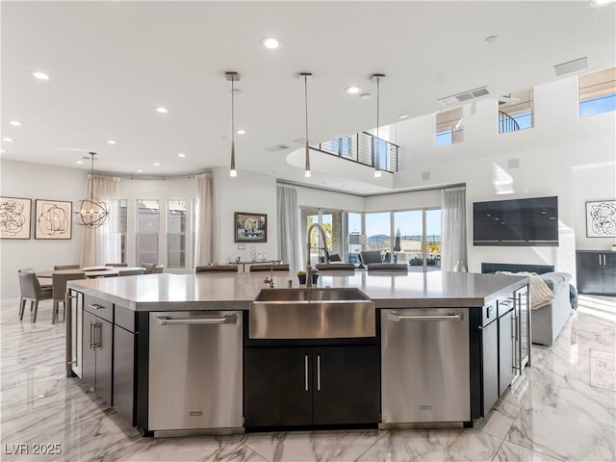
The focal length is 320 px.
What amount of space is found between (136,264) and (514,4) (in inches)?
317

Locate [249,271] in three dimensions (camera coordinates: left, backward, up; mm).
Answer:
(631, -3477, -443)

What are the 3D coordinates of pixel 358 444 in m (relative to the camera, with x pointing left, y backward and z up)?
(-0.30, -1.92, -1.28)

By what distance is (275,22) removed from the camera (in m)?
2.32

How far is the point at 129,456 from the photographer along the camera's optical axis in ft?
6.02

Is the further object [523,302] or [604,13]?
[523,302]

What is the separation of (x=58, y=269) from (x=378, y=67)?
21.4 feet

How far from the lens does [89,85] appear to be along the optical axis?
3.26m

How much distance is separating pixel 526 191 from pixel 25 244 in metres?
10.6

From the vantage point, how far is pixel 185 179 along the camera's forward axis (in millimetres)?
7645

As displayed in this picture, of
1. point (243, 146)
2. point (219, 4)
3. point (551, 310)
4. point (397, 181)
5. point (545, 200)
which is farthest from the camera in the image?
point (397, 181)

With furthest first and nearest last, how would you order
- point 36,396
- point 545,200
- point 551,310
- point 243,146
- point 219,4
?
point 545,200, point 243,146, point 551,310, point 36,396, point 219,4

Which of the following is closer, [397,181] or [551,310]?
[551,310]

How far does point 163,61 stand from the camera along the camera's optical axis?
282cm

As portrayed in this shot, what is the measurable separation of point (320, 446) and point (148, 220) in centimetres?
715

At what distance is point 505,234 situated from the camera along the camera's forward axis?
23.6 feet

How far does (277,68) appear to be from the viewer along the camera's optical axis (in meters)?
2.95

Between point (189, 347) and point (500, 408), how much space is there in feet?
7.38

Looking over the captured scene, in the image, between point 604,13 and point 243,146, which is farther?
point 243,146

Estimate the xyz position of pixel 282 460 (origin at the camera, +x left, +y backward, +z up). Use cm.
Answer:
(14, -178, -128)

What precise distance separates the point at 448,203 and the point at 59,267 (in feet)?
29.5

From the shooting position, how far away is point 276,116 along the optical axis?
163 inches

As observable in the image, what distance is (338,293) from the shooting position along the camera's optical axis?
2.35m
